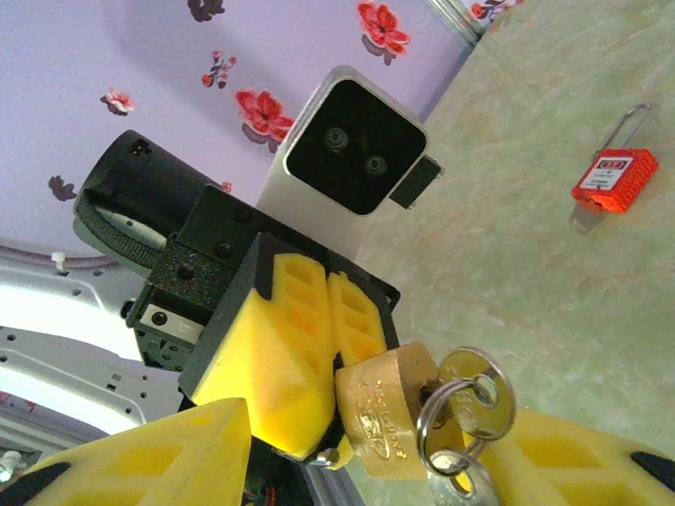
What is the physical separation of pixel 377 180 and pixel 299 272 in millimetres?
51

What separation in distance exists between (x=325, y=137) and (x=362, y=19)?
708 millimetres

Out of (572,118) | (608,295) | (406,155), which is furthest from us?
(572,118)

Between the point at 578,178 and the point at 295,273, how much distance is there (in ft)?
1.077

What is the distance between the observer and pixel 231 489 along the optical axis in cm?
7.8

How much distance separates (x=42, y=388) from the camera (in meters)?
0.347

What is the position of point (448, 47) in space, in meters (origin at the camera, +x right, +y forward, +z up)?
(0.214, 0.806, 0.407)

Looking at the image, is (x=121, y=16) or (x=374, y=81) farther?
(x=374, y=81)

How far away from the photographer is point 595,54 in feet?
1.449

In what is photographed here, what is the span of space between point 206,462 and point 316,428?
0.031m

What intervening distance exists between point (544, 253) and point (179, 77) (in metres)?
0.615

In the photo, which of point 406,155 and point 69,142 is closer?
point 406,155

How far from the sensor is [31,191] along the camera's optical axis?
2.062 ft

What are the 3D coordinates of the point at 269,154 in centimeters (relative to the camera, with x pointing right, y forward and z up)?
(-12.7, 73.4, 17.8)

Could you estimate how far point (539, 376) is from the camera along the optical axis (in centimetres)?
28.6

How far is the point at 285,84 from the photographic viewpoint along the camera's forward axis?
2.367 ft

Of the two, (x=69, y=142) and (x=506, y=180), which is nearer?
(x=506, y=180)

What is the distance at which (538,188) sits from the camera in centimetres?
39.4

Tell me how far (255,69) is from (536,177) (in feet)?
1.678

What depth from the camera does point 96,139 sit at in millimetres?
646

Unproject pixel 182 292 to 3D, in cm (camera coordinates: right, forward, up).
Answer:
(-6.1, 15.8, -1.5)

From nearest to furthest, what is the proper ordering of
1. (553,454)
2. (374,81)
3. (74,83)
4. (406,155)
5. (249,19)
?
1. (553,454)
2. (406,155)
3. (74,83)
4. (249,19)
5. (374,81)

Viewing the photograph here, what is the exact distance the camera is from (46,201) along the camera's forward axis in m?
0.638
